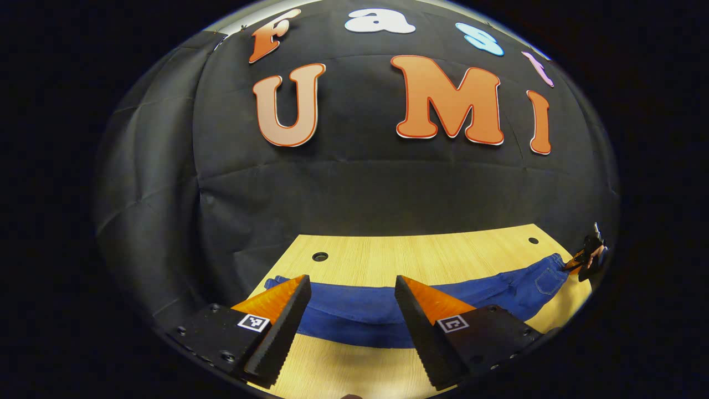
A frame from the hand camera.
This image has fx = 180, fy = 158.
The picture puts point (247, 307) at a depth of 8.1 cm.
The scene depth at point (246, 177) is 57.0 cm.
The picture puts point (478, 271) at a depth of 41.9 cm.
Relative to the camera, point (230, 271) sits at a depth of 64.1 cm.
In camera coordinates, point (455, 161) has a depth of 46.9 cm.
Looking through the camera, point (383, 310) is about 33.7 cm away.
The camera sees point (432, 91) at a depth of 36.7 cm.
